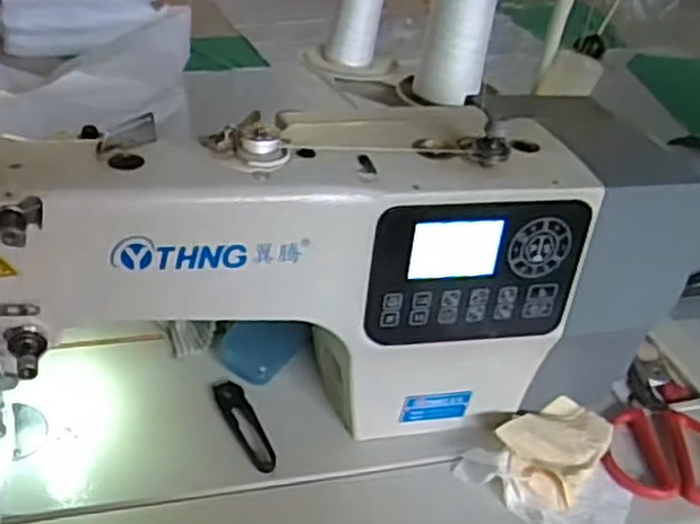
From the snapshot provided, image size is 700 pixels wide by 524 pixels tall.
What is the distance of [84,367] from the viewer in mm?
642

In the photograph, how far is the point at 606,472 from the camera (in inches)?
24.83

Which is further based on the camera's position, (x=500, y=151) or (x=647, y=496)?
(x=647, y=496)

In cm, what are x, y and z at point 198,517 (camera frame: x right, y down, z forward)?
(-10.3, 17.4, 51.3)

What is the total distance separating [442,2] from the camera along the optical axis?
88.8 cm

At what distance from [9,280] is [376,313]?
236 millimetres

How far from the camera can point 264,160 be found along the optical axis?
500 mm

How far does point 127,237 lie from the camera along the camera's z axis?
461mm

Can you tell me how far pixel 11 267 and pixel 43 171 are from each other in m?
0.060

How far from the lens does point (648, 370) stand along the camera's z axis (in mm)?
740

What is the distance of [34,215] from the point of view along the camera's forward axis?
0.430 m

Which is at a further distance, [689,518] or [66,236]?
[689,518]

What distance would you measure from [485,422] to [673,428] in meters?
0.166

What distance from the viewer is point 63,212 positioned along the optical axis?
436mm

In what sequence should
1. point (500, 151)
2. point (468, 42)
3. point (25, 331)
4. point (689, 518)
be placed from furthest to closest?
point (468, 42) → point (689, 518) → point (500, 151) → point (25, 331)

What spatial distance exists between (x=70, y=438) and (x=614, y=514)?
42.2 cm

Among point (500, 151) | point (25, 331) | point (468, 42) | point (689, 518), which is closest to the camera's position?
point (25, 331)

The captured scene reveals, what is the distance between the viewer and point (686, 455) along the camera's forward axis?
656mm

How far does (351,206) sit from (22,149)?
204 mm

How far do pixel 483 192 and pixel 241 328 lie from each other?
25.2cm

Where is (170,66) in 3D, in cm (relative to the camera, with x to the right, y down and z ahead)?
(-46.0, -49.5, 201.5)

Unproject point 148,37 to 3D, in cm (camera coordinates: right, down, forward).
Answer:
(-50.6, -55.7, 198.3)

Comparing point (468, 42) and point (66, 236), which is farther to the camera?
point (468, 42)
